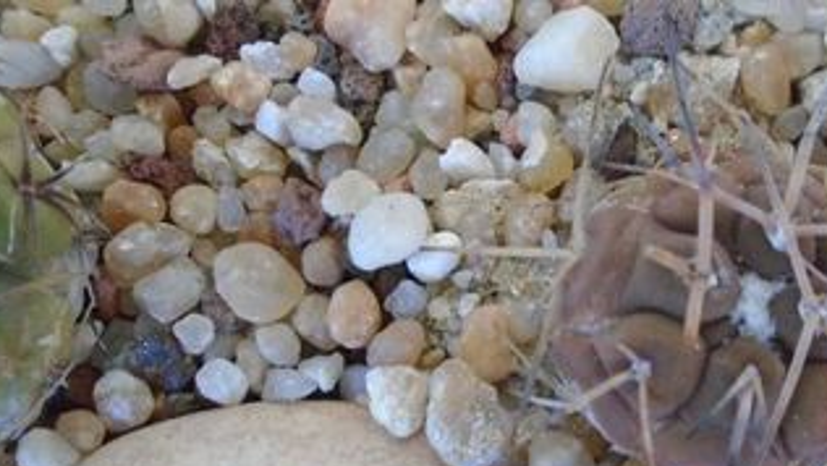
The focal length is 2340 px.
Query: Give your best guess for how wide the beige pebble at (488, 344) is. (in cm)
Result: 0.7cm
Query: For a 2cm opening, is the white pebble at (388, 231) narrow enough? Reply YES or NO.
Result: YES
Query: I need the actual distance from the white pebble at (388, 231) to the beige pebble at (488, 344), not the on-screen one. (in cm)
Result: 2.2cm
